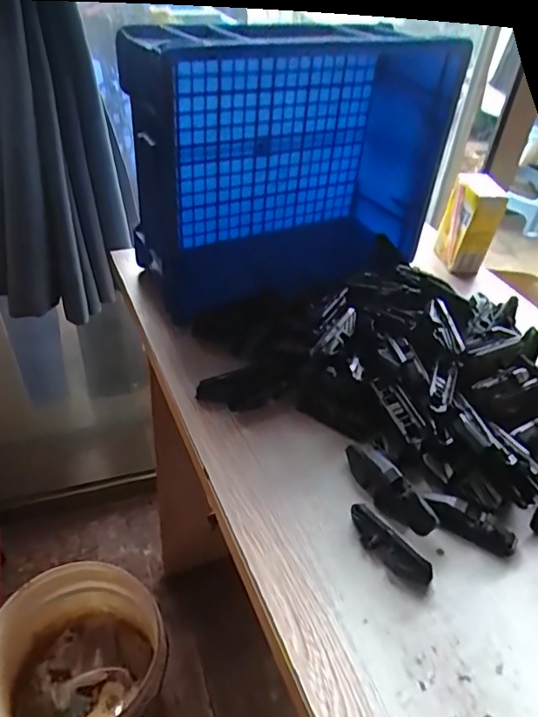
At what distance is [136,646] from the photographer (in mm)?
1014

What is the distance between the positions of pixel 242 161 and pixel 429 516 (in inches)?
18.17

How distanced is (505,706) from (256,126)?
23.54 inches

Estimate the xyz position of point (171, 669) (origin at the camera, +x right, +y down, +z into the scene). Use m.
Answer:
(-0.186, 0.597, 1.049)

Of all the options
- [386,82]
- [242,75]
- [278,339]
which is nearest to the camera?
[278,339]

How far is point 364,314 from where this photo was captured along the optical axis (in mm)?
537

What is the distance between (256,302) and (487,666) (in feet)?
1.251

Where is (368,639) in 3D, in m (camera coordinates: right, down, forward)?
(0.066, 0.185, 0.360)

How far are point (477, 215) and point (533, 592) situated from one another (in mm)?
447

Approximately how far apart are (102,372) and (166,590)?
50.5 cm

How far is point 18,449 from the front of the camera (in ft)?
4.375

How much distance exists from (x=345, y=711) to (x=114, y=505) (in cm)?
107.6

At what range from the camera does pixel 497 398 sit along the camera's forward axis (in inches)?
18.76

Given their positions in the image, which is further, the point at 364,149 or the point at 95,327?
the point at 95,327

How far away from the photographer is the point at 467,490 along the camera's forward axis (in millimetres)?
432

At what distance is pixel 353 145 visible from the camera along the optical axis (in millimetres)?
723

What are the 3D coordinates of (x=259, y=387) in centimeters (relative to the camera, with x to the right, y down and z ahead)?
(-0.9, 2.7, 51.2)

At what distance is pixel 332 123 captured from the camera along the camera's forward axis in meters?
0.689

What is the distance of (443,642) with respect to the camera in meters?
0.362

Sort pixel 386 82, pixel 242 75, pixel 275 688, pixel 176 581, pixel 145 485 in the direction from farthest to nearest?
pixel 145 485 → pixel 176 581 → pixel 275 688 → pixel 386 82 → pixel 242 75

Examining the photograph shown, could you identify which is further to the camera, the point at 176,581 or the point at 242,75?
the point at 176,581

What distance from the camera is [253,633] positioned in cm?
104.1

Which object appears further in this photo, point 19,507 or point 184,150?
point 19,507
